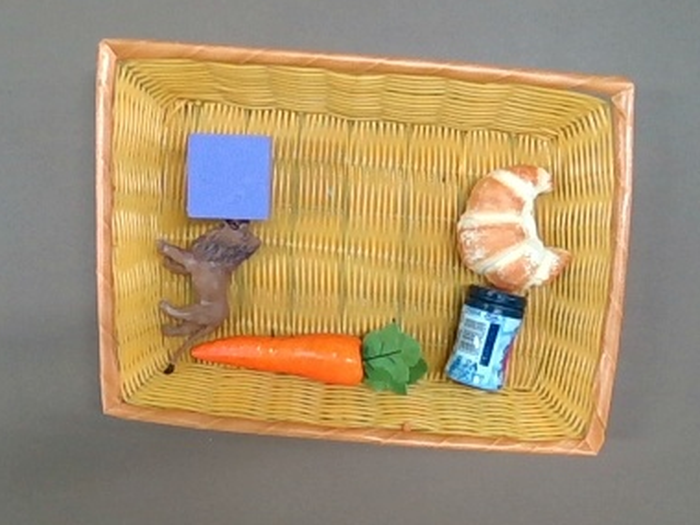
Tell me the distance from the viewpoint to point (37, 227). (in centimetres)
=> Point (37, 227) sits about 58.2 cm away.
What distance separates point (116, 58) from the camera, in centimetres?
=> Roughly 51.1 cm.
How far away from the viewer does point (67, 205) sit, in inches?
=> 22.9 in.
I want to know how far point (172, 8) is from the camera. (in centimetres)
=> Maybe 57.2 cm.
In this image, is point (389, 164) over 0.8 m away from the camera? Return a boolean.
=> false
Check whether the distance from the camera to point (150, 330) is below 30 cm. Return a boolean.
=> false
